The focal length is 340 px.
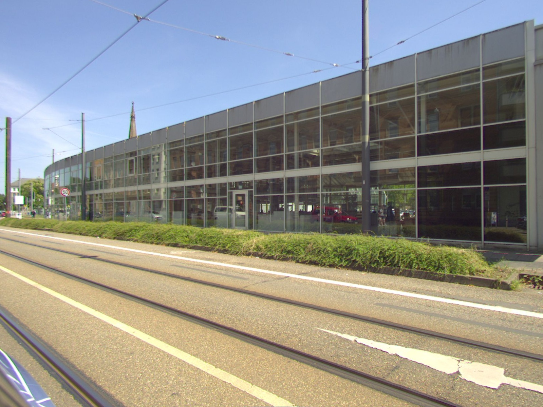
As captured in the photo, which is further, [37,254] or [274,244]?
[37,254]

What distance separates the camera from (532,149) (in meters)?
10.1

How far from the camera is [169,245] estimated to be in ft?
46.8

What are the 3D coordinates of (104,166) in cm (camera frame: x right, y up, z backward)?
(-1524, 325, -3150)

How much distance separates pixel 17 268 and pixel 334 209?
2875 centimetres

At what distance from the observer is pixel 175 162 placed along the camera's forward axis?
2958 centimetres

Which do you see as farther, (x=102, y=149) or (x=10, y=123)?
(x=10, y=123)

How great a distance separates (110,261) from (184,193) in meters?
12.5

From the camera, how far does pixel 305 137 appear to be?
23763 mm

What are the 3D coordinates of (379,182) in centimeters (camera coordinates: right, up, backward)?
(1308, 246, -4040)

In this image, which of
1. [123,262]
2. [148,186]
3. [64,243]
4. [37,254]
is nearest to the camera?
[123,262]

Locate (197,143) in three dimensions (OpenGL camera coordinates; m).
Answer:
(-5.10, 4.01, -23.63)

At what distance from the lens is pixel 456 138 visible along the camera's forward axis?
23.8 m

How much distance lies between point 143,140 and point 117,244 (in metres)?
12.6

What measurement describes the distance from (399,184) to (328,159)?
13472 mm

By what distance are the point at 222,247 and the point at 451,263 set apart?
7550mm

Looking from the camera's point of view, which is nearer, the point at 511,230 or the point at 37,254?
the point at 511,230

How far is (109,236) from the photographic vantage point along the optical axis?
722 inches

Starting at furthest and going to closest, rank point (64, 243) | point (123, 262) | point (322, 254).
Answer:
1. point (64, 243)
2. point (123, 262)
3. point (322, 254)

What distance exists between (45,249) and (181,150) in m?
15.0

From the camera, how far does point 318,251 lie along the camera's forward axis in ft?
30.8

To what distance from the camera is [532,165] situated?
1014cm

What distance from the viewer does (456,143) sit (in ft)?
77.2
